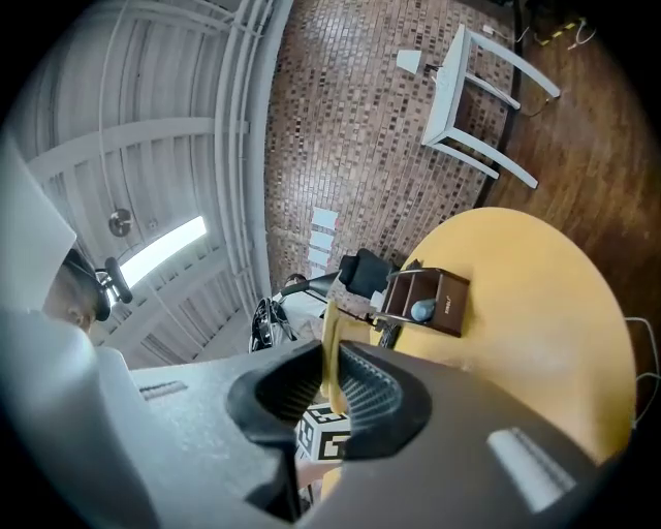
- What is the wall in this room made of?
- The wall is made of brick.
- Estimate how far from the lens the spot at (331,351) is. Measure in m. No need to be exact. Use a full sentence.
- The spot at (331,351) has a depth from the camera of 0.1 m.
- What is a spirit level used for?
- A spirit level is used to check whether a surface is perfectly horizontal or vertical.
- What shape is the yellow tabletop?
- The yellow tabletop has a rounded outline.
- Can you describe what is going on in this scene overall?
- The view is turned sideways in an indoor room with a brick wall, a wooden floor and a white ceiling with pipes. A black gripper is in the foreground with a yellow object between its fingers. Beyond it are a yellow table holding a wooden box and a white piece of furniture with legs.
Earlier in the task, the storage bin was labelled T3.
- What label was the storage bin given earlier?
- The storage bin was labelled T3.
